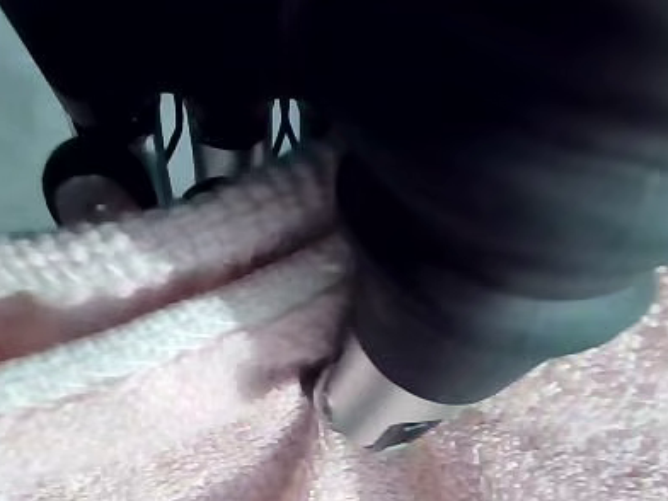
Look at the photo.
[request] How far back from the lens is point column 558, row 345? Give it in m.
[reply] 0.066 meters from the camera.
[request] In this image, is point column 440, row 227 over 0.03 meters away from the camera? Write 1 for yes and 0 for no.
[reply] 1
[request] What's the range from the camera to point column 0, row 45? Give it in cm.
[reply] It's 19.7 centimeters away.
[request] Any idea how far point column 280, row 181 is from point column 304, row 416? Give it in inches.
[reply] Around 2.0 inches, point to point.
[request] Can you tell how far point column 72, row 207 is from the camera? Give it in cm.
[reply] Depth: 10.6 centimeters.
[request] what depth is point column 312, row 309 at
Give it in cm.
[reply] Looks like 9.6 centimeters.
